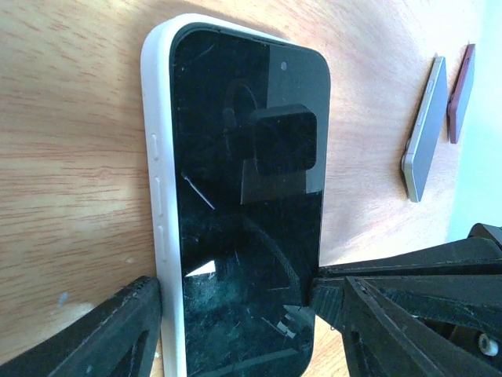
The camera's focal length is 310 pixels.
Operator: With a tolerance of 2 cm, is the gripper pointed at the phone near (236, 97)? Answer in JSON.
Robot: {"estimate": false}
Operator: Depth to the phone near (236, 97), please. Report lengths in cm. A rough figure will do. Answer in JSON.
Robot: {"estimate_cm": 9}
